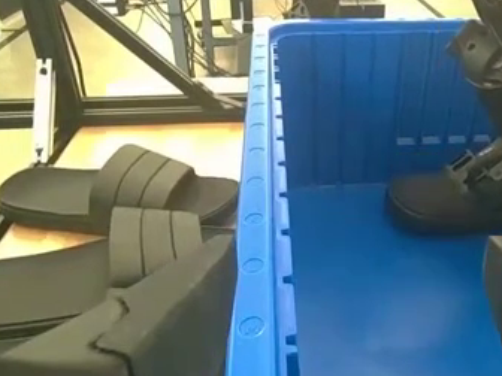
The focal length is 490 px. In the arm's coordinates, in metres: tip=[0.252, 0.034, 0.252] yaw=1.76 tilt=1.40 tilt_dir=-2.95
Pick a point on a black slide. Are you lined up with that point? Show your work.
Black slide: at (8, 299)
Spot straight below the gripper: below the picture
Gap right in the picture ≈ -0.277 m
Gap up in the picture ≈ 0.218 m
Picture right, in the arm's axes = (cos(yaw), sin(yaw)) = (cos(1.76), sin(1.76)) = (-0.188, 0.982)
Picture up, in the arm's axes = (-sin(yaw), cos(yaw)) = (-0.982, -0.188)
Move = gap right * picture right + gap up * picture up = -0.277 * (-0.188, 0.982) + 0.218 * (-0.982, -0.188) = (-0.162, -0.313) m
New position = tip + move = (0.252, 0.034) + (-0.162, -0.313) = (0.090, -0.279) m
Length of the move = sqrt((-0.162)^2 + (-0.313)^2) = 0.352 m
Lined up (within 0.02 m)? 0.352 >= 0.02, so no
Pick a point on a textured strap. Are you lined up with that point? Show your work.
Textured strap: at (139, 176)
Spot straight below the gripper: below the picture
Gap right in the picture ≈ -0.202 m
Gap up in the picture ≈ 0.360 m
Picture right, in the arm's axes = (cos(yaw), sin(yaw)) = (cos(1.76), sin(1.76)) = (-0.188, 0.982)
Picture up, in the arm's axes = (-sin(yaw), cos(yaw)) = (-0.982, -0.188)
Move = gap right * picture right + gap up * picture up = -0.202 * (-0.188, 0.982) + 0.360 * (-0.982, -0.188) = (-0.316, -0.266) m
New position = tip + move = (0.252, 0.034) + (-0.316, -0.266) = (-0.064, -0.232) m
Length of the move = sqrt((-0.316)^2 + (-0.266)^2) = 0.413 m
Lined up (within 0.02 m)? 0.413 >= 0.02, so no
